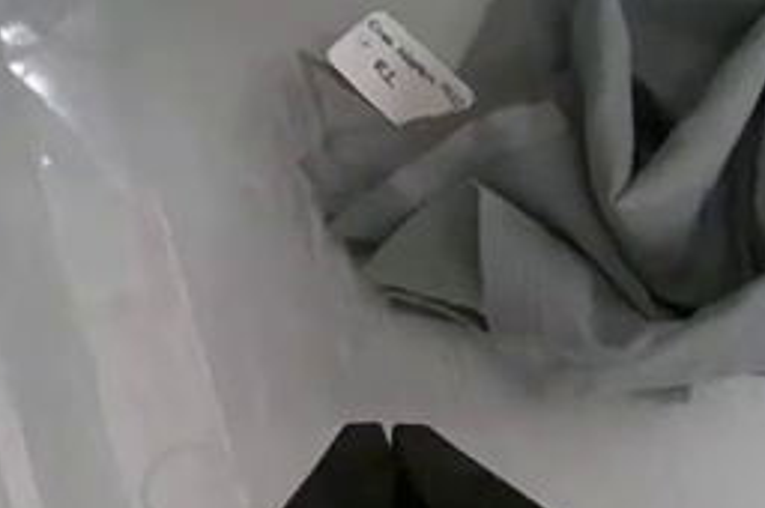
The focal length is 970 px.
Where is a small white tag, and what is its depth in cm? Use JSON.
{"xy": [383, 61], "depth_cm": 35.3}
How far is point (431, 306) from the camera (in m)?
0.33
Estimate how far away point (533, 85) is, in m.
0.35
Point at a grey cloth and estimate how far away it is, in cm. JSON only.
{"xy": [590, 216], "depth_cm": 29.8}
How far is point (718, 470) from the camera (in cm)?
33.4
